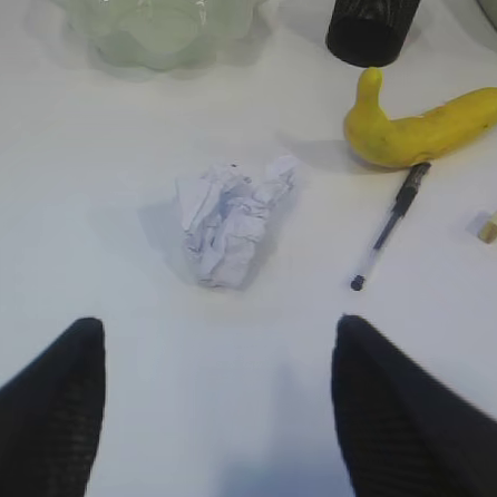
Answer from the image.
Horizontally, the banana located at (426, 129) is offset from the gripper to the right.
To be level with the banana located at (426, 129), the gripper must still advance 35.8 centimeters.
